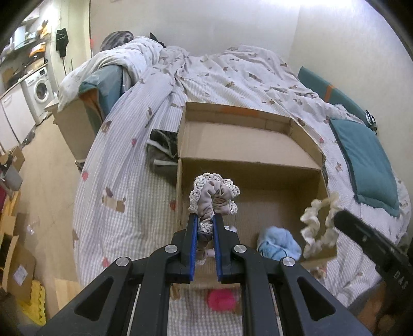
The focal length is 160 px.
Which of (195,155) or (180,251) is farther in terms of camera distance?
(195,155)

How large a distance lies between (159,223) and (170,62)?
1.07 metres

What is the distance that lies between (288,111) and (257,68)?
1.877 feet

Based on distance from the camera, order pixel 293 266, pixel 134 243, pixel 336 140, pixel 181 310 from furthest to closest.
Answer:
1. pixel 336 140
2. pixel 134 243
3. pixel 181 310
4. pixel 293 266

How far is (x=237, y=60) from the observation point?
36.55 inches

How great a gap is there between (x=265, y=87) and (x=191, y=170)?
2.860ft

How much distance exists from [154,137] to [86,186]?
8.51 inches

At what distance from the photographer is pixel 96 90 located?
0.31 m

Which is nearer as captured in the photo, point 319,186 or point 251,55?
point 319,186

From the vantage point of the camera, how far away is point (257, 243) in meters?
0.28

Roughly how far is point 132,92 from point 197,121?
28.6 centimetres

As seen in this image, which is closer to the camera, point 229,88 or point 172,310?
point 172,310

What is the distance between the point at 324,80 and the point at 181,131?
144.1cm

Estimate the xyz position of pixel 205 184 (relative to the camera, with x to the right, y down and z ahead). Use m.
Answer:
(0.001, 0.007, 0.120)

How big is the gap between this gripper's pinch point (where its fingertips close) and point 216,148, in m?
0.17

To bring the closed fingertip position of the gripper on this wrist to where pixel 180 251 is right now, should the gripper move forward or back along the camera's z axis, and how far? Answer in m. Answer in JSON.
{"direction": "back", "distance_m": 0.051}

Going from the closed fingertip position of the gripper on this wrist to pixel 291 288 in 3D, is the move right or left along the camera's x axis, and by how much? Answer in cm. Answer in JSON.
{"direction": "right", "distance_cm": 3.6}

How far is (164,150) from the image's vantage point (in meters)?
0.38

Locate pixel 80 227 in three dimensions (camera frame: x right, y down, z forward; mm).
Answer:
(-269, 113, 253)

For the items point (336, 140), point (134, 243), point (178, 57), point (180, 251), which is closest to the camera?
point (180, 251)

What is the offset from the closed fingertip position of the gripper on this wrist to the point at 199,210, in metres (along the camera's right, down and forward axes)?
(-0.004, -0.009, -0.014)

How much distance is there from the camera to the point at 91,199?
0.28 metres

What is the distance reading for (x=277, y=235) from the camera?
0.26 m

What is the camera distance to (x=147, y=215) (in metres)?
0.31

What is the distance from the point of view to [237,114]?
37.7 centimetres

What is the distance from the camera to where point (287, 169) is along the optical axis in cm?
26.4

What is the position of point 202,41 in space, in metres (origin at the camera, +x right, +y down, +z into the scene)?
(-0.017, -1.266, 1.097)
